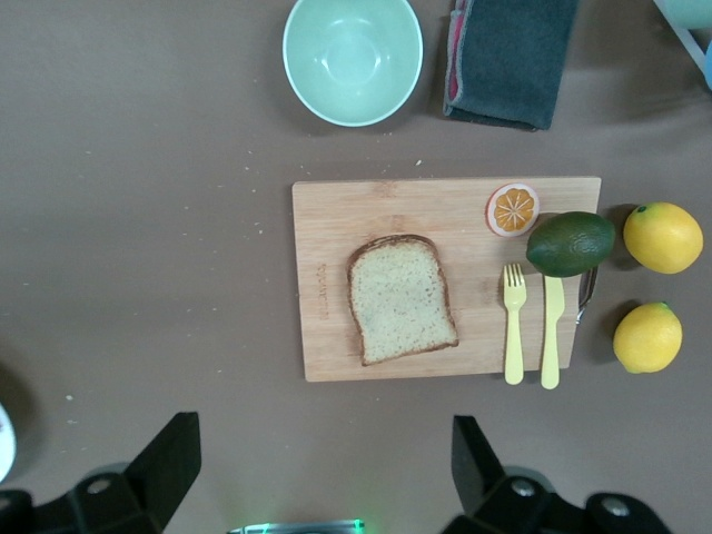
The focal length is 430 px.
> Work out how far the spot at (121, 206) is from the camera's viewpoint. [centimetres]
about 45.2cm
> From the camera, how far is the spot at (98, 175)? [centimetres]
about 43.9cm
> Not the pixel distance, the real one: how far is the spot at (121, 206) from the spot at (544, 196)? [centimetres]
about 44.9cm
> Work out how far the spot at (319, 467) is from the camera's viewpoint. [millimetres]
about 585mm
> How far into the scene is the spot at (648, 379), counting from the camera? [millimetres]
about 565mm
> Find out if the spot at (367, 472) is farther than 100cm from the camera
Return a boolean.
false
